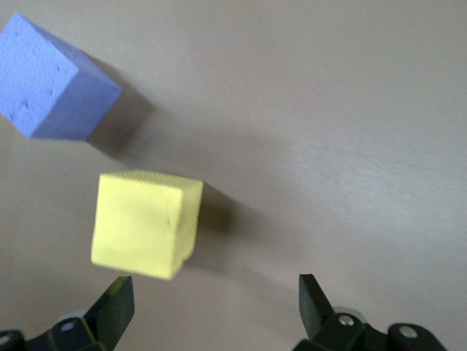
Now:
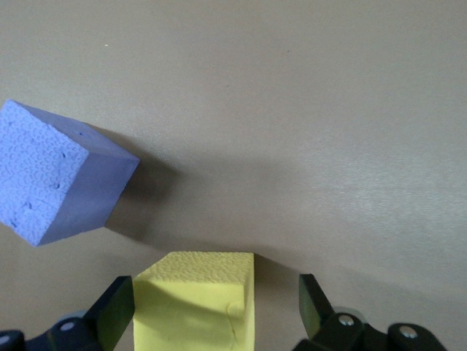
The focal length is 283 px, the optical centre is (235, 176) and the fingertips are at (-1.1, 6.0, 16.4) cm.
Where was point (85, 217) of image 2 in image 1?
[70, 125]
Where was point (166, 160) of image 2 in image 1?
[145, 94]
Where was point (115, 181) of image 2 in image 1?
[99, 102]
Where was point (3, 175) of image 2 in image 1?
[6, 76]
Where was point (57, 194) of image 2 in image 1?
[49, 99]
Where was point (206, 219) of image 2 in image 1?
[170, 149]
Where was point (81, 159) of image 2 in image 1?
[71, 74]
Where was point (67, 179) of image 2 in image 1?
[59, 88]
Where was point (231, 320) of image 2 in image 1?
[169, 214]
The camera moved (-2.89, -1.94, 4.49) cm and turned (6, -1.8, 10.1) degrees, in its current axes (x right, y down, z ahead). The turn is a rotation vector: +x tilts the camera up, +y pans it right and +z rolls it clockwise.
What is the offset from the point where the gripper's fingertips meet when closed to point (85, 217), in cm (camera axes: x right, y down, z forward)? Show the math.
Same point in image 1: (70, 125)
Lens distortion: small
Corrected for the turn = (70, 125) rotated by (-6, 1.8, -10.1) degrees = (79, 184)
Disparity in y = 184 - 217 = -33 px
Pixels from centre = 184 - 176 = 8 px
Depth = (focal length * move down - pixels from centre * move ahead) / disparity = (283 * (-1.94) - 8 * 4.49) / (-33) = (-549.02 - 35.92) / (-33) = -584.94 / (-33) = 17.7 cm
Right of the camera = (x - centre x) * depth / focal length = (85 - 235) * 17.7 / 283 = -9.4 cm
Down from the camera = (y - centre y) * depth / focal length = (217 - 176) * 17.7 / 283 = 2.6 cm
Offset = (right, down, depth) - fingertips = (-9.4, 2.6, 17.7) - (-1.1, 6.0, 16.4) = (-8.3, -3.4, 1.3) cm
Between the fingers? no
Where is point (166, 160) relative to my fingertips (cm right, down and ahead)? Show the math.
Same point in image 1: (145, 94)
Lens distortion: small
Corrected for the turn = (145, 94) rotated by (-6, 1.8, -10.1) degrees = (146, 141)
Disparity in x = 146 - 166 = -20 px
Pixels from centre = 146 - 235 = -89 px
Depth = (focal length * move right - pixels from centre * move ahead) / disparity = (283 * (-2.89) - (-89) * 4.49) / (-20) = (-817.87 - (-399.61)) / (-20) = -418.26 / (-20) = 20.9 cm
Right of the camera = (x - centre x) * depth / focal length = (166 - 235) * 20.9 / 283 = -5.1 cm
Down from the camera = (y - centre y) * depth / focal length = (160 - 176) * 20.9 / 283 = -1.2 cm
Offset = (right, down, depth) - fingertips = (-5.1, -1.2, 20.9) - (-1.1, 6.0, 16.4) = (-4.0, -7.2, 4.5) cm
Between the fingers? no
